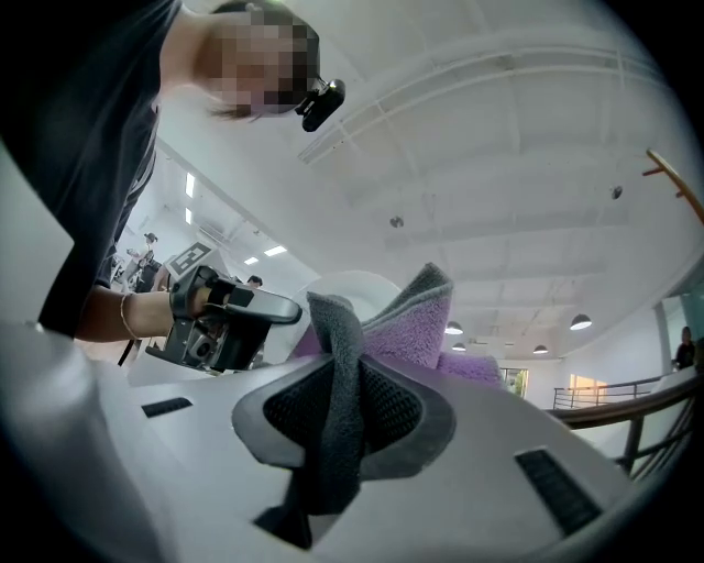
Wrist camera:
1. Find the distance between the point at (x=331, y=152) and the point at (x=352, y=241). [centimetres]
Approx. 162.9cm.
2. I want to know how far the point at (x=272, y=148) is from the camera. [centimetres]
Approx. 187.7cm.
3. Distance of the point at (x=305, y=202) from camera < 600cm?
Yes.
